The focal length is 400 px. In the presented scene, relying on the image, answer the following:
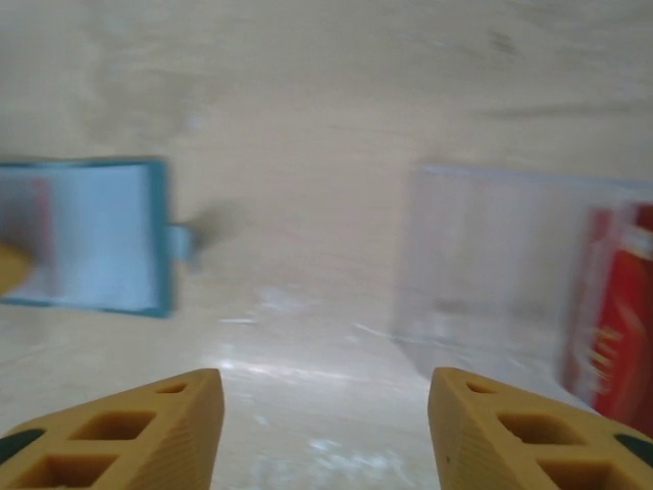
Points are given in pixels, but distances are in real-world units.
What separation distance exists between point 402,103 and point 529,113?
0.218ft

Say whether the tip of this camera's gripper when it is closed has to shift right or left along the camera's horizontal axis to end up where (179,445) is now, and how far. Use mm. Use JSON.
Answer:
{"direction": "left", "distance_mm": 26}

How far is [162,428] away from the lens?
6.6cm

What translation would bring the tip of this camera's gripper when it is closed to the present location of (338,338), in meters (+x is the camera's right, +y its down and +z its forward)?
(0.008, 0.026, 0.157)

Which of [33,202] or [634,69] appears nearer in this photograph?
[634,69]

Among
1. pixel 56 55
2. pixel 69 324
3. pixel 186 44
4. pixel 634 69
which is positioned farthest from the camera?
pixel 69 324

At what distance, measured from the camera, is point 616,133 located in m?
0.20

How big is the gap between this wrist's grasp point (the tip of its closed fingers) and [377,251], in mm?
150

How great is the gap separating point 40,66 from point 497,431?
1.101 feet

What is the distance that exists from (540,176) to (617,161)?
0.04m

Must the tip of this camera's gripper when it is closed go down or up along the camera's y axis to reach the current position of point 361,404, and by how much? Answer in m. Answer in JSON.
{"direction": "down", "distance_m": 0.069}

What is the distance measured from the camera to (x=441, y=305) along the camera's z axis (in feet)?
0.77

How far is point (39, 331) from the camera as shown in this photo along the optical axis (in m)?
0.30

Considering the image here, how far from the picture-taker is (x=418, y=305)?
9.34 inches

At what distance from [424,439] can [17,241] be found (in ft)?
1.03

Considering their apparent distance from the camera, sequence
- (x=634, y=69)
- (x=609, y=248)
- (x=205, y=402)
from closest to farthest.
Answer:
(x=205, y=402), (x=609, y=248), (x=634, y=69)

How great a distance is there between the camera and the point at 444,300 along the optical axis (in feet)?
0.77

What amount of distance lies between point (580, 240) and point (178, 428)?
0.723ft

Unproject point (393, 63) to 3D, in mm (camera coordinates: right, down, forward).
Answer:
(38, -99, 222)

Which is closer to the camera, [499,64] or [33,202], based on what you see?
[499,64]

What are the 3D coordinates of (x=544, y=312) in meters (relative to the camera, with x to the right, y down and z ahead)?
(0.123, 0.039, 0.223)

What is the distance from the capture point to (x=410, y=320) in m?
0.24

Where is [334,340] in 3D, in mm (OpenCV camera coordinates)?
(6, 61, 252)

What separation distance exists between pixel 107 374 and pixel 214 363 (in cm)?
8.8

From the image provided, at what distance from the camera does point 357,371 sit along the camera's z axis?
251 millimetres

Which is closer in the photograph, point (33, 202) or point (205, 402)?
point (205, 402)

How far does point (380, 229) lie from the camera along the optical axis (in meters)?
0.24
